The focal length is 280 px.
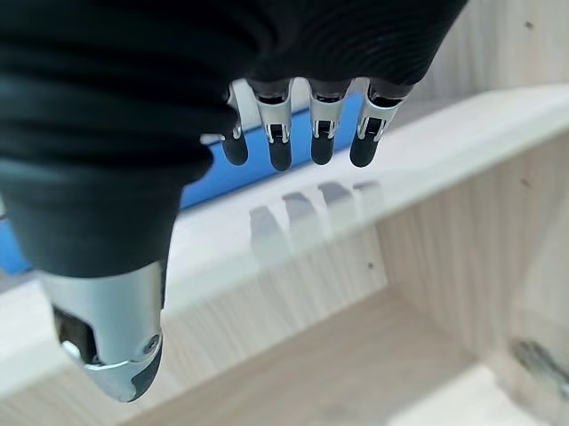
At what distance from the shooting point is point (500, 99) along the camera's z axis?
0.24 m

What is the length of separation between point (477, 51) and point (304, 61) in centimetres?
29.7

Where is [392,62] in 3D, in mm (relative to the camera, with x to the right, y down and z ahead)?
(33, -44, 75)

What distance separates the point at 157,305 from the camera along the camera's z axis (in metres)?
0.09

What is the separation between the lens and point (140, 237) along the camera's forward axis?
0.06 m

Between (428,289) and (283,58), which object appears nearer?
(283,58)

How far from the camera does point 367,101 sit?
0.393ft

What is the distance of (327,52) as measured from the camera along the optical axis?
0.07 meters

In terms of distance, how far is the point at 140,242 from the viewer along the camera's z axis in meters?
0.06

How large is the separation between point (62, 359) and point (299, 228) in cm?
13.6

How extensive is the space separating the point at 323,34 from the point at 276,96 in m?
0.07

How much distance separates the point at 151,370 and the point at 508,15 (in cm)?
35.6

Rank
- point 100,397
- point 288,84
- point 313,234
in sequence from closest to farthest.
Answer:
point 288,84
point 313,234
point 100,397

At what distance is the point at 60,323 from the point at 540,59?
35.2 cm

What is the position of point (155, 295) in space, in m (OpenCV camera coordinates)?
(-0.033, 0.020, 0.080)

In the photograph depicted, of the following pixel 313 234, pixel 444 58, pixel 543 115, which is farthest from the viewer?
pixel 444 58

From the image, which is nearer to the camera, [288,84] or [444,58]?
[288,84]

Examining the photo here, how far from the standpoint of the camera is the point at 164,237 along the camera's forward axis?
70 mm

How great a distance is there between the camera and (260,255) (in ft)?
0.49

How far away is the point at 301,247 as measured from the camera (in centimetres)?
15.6

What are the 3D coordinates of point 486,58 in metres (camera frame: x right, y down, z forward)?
(0.202, -0.157, 0.259)

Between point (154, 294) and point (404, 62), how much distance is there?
0.09 meters

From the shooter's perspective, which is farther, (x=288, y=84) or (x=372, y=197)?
(x=372, y=197)
